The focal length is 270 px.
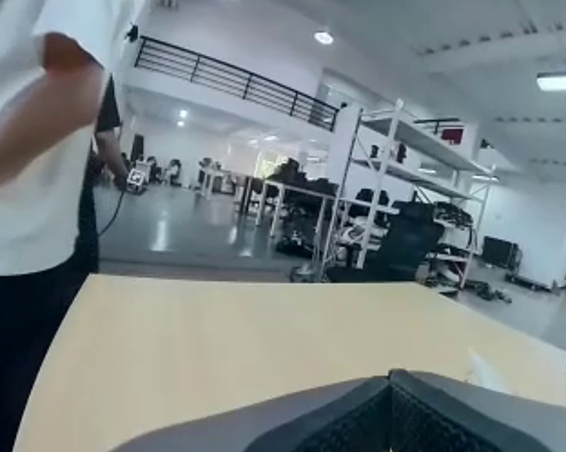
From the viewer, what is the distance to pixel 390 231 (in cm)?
210.5

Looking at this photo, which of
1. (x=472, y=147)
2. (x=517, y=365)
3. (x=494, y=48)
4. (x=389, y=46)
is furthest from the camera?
(x=472, y=147)

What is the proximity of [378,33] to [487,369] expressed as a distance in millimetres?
3124

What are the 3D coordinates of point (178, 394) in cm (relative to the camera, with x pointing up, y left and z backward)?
(-19.4, 13.6, -30.9)

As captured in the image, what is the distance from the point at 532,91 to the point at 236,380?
3.795 m

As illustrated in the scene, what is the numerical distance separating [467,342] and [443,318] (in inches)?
5.29

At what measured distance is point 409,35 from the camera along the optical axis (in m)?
2.339

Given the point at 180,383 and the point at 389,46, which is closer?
the point at 180,383

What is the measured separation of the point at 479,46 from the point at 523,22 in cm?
53.9

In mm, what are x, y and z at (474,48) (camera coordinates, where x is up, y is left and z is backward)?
(1816, -1690, -1976)

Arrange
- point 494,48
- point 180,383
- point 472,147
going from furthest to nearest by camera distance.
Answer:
1. point 472,147
2. point 494,48
3. point 180,383

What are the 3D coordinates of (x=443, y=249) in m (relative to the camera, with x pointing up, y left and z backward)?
(-0.281, -1.933, -2.944)

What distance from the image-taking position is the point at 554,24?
118.2 cm

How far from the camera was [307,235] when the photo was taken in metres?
2.991

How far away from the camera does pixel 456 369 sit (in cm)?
39.4

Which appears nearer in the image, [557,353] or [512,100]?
[557,353]

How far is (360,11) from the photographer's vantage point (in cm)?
225.9

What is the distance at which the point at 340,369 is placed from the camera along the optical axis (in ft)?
1.298

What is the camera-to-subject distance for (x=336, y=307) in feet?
2.109

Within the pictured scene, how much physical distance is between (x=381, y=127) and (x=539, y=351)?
2.522 m

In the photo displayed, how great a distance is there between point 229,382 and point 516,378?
50.9cm

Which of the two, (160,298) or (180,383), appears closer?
(180,383)

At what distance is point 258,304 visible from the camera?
597 mm
